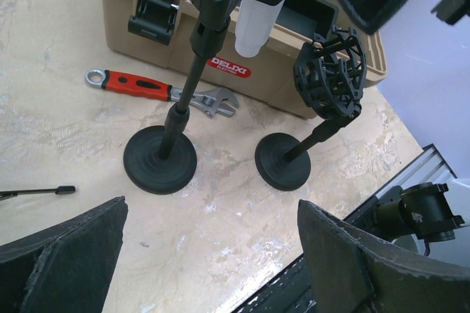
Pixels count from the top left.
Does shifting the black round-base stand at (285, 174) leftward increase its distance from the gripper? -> no
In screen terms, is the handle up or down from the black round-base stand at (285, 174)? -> up
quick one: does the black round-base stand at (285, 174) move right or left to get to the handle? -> left
